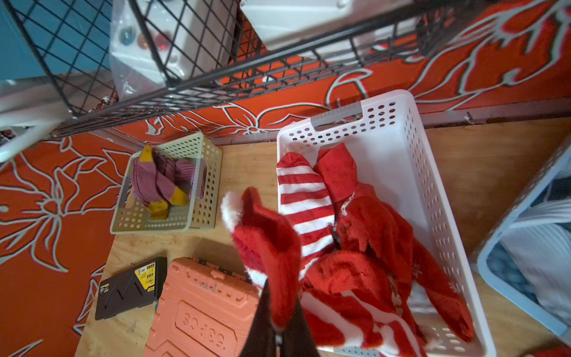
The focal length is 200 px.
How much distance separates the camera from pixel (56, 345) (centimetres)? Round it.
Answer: 57
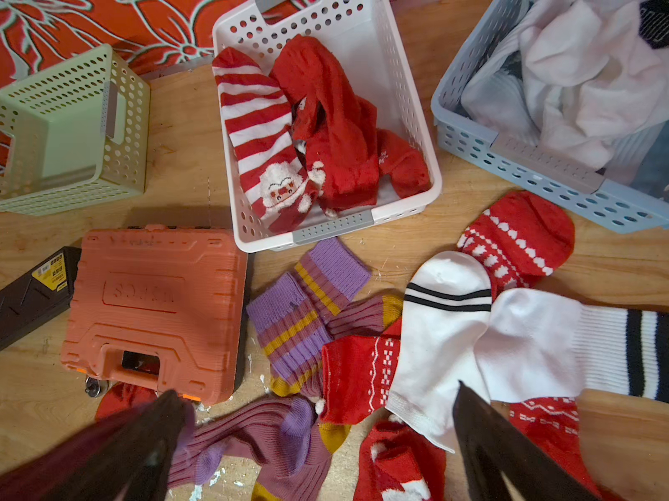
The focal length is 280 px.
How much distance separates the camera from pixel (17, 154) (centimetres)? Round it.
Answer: 49
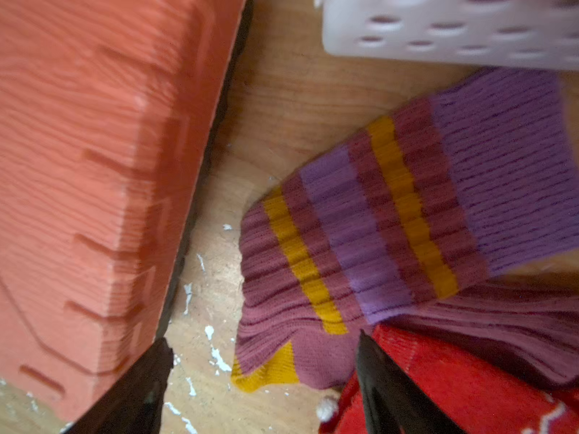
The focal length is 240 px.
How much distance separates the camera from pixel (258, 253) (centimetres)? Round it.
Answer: 11
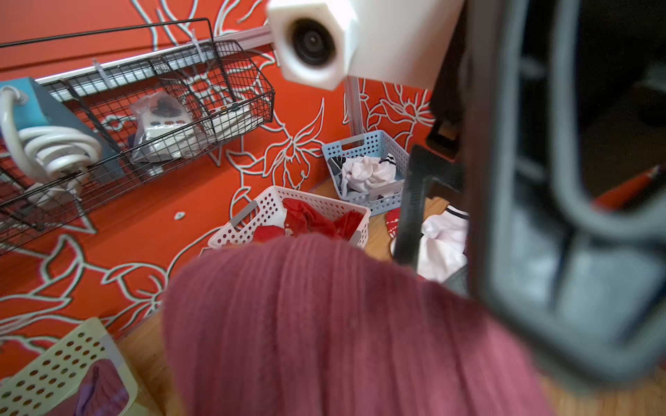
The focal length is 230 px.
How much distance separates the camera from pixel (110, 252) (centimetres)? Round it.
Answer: 43
